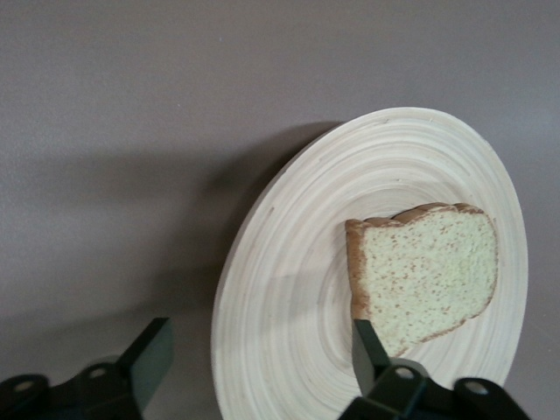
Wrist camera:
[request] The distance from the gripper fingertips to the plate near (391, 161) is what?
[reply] 163 mm
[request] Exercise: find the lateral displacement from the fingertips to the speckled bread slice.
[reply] right 122 mm
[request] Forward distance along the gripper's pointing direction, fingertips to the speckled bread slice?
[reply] 106 mm
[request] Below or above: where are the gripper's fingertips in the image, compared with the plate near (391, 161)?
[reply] below
